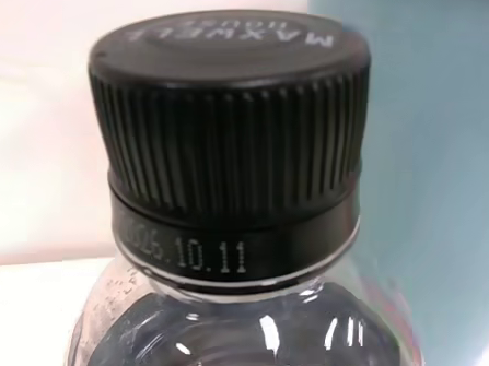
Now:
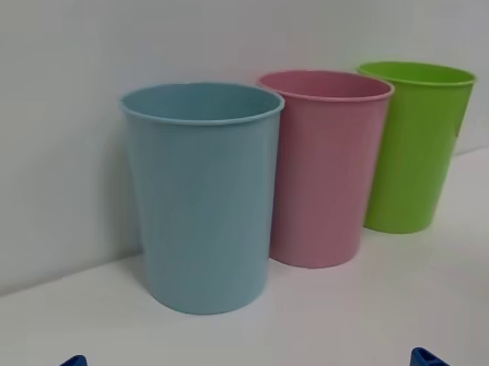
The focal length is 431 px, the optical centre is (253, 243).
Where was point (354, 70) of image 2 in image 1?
out of view
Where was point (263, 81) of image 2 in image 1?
out of view
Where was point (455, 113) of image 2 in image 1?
out of view
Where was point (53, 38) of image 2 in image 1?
out of view
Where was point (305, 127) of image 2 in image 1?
out of view
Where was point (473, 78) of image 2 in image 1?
out of view
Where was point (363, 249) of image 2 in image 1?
out of view
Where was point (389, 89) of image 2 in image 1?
out of view
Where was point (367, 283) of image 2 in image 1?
out of view
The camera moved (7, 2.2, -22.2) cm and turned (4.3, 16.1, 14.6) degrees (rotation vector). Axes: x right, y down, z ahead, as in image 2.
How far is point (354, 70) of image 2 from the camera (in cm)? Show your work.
Same point in image 1: out of view, so can't triangulate
Depth by eye ≈ 65.2 cm
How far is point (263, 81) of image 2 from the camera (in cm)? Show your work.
Same point in image 1: out of view, so can't triangulate
Depth by eye ≈ 54.4 cm
